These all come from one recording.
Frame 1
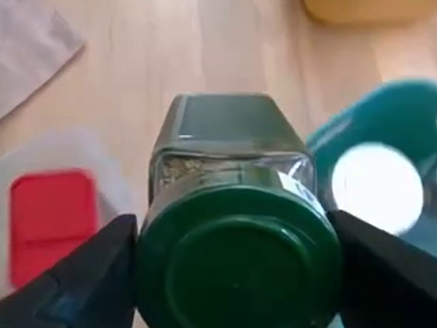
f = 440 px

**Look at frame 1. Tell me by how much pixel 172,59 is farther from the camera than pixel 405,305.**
11.5 in

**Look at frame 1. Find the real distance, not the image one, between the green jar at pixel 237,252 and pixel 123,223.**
1.1 in

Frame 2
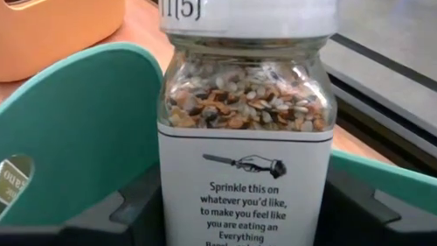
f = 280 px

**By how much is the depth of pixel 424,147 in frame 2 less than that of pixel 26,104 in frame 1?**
7.3 in

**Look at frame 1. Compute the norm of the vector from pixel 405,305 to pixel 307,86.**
12.1 in

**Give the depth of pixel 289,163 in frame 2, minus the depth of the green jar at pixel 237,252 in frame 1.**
-0.9 in

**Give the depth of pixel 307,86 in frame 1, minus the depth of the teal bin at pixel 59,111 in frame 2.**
10.6 in

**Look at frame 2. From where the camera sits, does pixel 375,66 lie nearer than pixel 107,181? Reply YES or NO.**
NO

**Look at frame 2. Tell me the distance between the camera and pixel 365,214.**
2.5 in

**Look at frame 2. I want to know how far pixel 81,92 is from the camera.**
3.9 in

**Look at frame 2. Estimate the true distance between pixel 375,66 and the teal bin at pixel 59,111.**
66.4 in

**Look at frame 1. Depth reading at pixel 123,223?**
3.9 in

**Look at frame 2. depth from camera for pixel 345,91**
7.0 in

